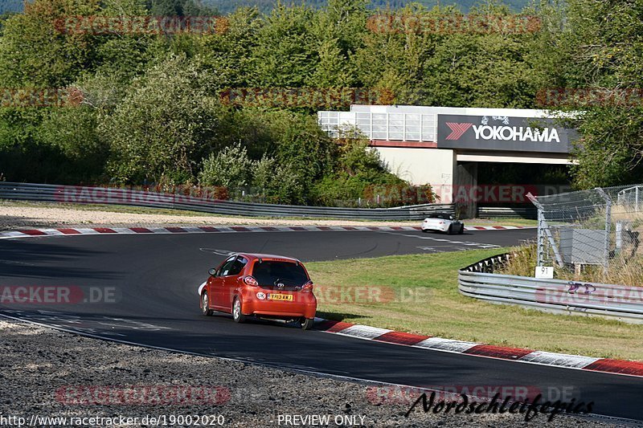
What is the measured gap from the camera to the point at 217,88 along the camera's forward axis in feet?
243

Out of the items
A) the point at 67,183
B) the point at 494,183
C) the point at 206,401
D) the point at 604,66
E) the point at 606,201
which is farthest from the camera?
the point at 494,183

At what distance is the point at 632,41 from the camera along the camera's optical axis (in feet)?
105

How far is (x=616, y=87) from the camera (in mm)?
32906

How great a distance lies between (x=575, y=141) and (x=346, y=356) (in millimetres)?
25582

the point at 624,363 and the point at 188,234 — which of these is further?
the point at 188,234

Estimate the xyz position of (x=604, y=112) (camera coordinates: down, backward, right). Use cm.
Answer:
(-370, -3353, 1035)

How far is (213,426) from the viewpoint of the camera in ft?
28.8

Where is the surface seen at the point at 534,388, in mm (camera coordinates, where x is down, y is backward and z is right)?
(2176, -11453, 2662)

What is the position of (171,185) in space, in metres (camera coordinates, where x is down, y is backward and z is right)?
(-1.60, -52.31, -8.54)

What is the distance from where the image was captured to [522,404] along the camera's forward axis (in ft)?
33.6

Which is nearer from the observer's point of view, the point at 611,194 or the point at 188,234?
the point at 611,194

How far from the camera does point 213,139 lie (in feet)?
188

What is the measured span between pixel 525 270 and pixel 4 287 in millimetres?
14419

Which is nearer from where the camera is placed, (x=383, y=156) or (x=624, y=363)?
(x=624, y=363)

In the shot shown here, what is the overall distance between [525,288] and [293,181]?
34.6 meters

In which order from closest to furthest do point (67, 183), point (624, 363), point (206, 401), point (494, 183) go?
point (206, 401) < point (624, 363) < point (67, 183) < point (494, 183)

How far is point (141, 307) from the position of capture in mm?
18750

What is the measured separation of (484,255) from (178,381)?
25471 millimetres

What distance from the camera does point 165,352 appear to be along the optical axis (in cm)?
1271

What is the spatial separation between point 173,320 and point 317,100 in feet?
210

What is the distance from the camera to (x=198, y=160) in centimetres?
5688

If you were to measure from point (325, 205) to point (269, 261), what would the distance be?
38.8 metres
